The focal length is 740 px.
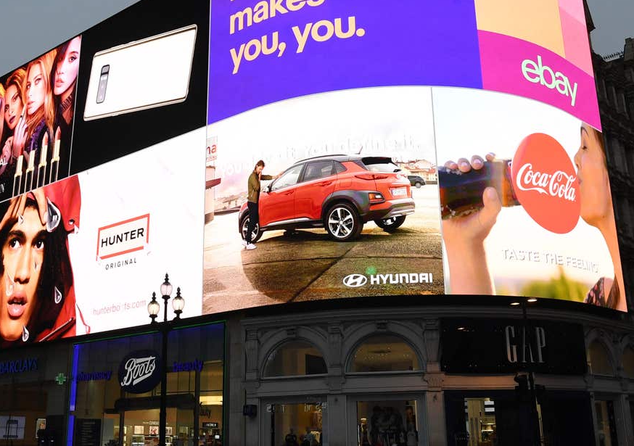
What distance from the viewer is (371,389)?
3054cm

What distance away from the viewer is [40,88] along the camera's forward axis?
4773 cm

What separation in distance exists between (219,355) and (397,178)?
11.6 meters

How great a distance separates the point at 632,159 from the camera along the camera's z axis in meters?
45.1

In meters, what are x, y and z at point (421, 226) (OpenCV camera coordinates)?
(4.37, 0.15, 30.81)

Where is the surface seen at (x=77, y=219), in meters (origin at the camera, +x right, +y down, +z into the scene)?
(-13.21, -0.21, 41.67)

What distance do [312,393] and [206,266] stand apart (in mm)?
7625

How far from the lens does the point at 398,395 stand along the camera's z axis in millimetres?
30663

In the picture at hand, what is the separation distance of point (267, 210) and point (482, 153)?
973cm

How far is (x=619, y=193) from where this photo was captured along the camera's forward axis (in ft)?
138

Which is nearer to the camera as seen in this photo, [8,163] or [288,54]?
[288,54]

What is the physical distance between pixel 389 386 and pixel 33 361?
2295cm

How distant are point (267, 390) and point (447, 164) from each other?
1241cm

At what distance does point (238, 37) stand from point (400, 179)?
1185 centimetres

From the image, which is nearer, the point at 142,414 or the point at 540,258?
the point at 540,258

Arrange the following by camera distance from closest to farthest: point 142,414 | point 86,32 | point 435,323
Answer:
point 435,323 < point 142,414 < point 86,32

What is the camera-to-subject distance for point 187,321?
35.3 metres

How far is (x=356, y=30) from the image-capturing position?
3385cm

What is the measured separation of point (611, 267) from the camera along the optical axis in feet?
116

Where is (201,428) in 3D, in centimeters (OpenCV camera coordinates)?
(-527, 940, 3439)

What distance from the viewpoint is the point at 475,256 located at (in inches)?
1213

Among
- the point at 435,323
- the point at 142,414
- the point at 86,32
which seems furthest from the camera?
the point at 86,32

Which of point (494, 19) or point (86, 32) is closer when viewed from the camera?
point (494, 19)
